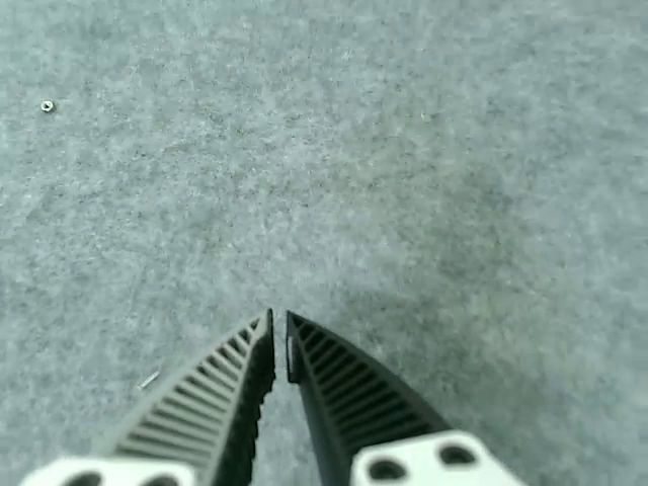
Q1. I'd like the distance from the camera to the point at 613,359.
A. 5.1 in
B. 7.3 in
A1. B.

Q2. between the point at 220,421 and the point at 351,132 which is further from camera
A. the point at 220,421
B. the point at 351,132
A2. B.

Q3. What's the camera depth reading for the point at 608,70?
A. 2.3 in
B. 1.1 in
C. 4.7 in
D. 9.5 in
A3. D.

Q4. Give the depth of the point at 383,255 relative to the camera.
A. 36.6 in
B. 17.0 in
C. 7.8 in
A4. C.

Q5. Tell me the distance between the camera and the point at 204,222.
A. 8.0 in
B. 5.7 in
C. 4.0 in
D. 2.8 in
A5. A.

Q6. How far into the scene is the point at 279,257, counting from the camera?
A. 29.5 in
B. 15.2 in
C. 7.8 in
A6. C.

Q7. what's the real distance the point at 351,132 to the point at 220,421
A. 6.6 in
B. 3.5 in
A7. A.

